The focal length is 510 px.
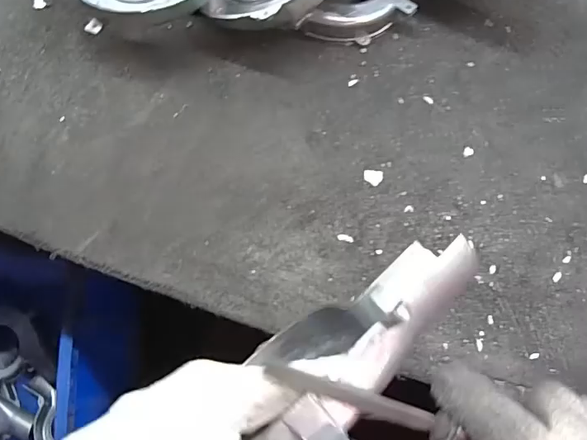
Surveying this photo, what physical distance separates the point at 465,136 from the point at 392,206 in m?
0.100

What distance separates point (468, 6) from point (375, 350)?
0.408 meters

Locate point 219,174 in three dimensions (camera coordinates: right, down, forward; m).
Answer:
(-0.062, -0.038, 0.425)

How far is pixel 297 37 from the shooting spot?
0.462 m

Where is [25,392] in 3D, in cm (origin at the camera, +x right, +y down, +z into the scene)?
(-48.2, 30.2, 78.5)

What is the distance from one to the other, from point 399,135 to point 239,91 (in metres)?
0.147

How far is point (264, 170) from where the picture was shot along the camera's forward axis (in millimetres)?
425

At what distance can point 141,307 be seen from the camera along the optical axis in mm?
680

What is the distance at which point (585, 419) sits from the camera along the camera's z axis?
20.9 centimetres

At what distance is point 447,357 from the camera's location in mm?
389

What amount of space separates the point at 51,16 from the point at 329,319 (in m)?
0.424

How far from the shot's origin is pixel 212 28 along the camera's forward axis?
18.29 inches

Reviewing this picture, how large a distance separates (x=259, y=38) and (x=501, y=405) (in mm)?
382

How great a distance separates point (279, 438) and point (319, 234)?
0.217 meters

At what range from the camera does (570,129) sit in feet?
1.456

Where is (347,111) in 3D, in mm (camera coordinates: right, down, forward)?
(48, -96, 442)

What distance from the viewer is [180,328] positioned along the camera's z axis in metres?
0.715

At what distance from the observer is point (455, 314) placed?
397mm
